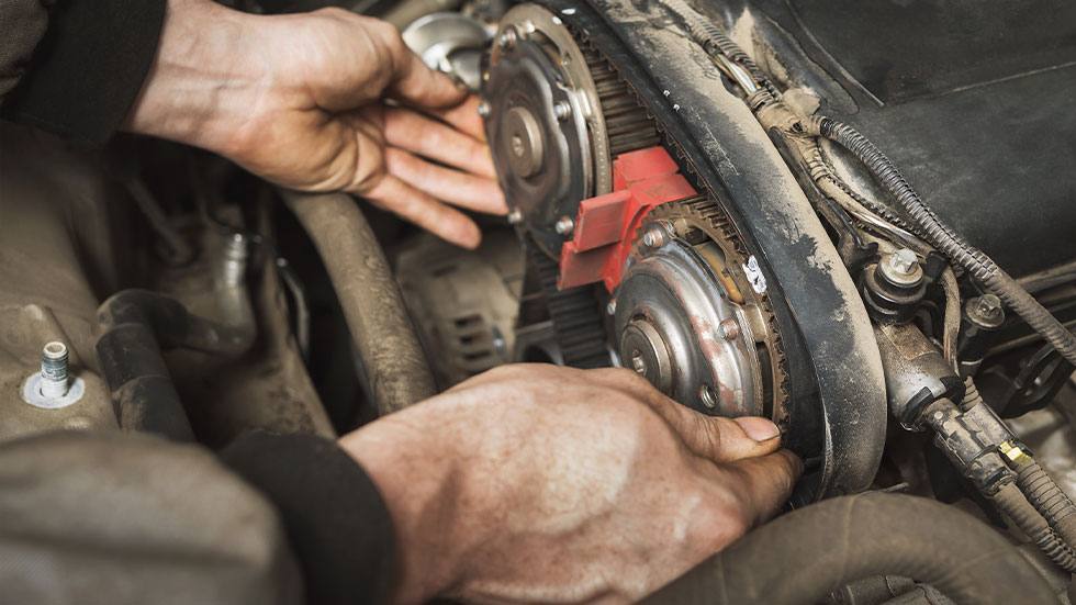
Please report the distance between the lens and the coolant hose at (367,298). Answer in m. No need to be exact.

0.87m

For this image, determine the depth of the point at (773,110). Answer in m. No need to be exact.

0.71m

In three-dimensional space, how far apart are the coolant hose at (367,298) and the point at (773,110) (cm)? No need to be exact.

33cm

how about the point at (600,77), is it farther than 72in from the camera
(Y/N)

N

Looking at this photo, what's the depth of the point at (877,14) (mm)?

759mm

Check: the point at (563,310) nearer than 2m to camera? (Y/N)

Y

